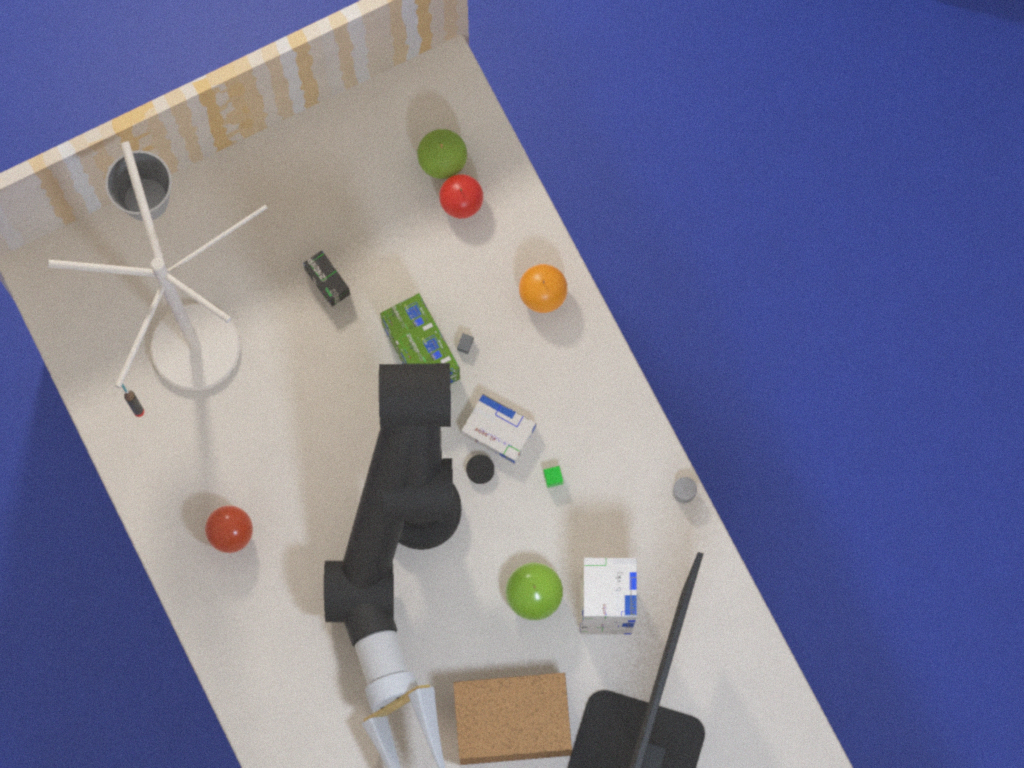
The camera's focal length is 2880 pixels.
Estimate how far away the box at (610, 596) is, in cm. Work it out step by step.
Physical span ≈ 7.3 cm
Endpoints: (581, 596), (636, 596)
Span in the image = 636 - 581 = 55 px
Depth = focal length · physical span / span in the image = 2880 · 7.3 / 55 = 382.3 cm
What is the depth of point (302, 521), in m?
4.046
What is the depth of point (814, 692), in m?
4.602
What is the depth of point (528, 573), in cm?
396.1
